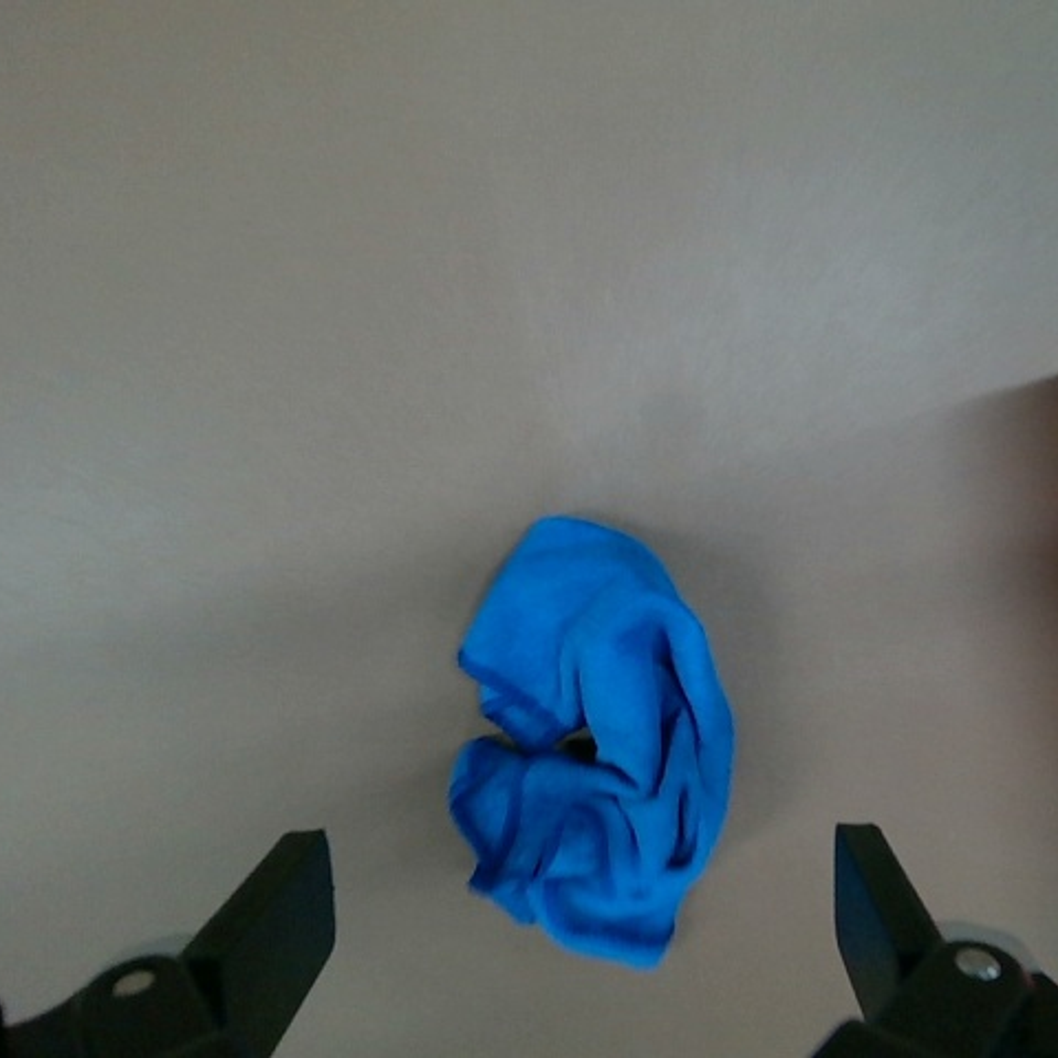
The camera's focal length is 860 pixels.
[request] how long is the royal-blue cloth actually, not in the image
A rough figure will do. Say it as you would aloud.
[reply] fifteen centimetres
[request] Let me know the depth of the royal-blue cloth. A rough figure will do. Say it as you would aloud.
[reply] twenty-nine centimetres
